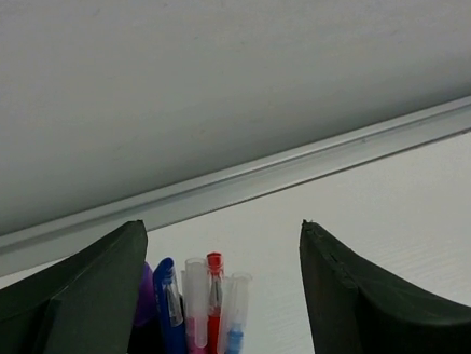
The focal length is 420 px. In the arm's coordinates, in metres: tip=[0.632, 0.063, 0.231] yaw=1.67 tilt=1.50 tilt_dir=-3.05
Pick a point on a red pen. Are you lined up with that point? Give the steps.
Red pen: at (216, 264)
Spot straight below the gripper: (226, 314)
Error right in the image: about -0.005 m
Error up in the image: about 0.021 m
Image right, in the arm's axes = (cos(yaw), sin(yaw)) = (cos(1.67), sin(1.67)) = (-0.099, 0.995)
Image up, in the arm's axes = (-sin(yaw), cos(yaw)) = (-0.995, -0.099)
Move = error right * image right + error up * image up = -0.005 * (-0.099, 0.995) + 0.021 * (-0.995, -0.099) = (-0.020, -0.007) m
New position = tip + move = (0.632, 0.063) + (-0.020, -0.007) = (0.612, 0.056) m
Distance to move = sqrt((-0.020)^2 + (-0.007)^2) = 0.021 m
Lined up (within 0.02 m)? 0.021 >= 0.02, so no
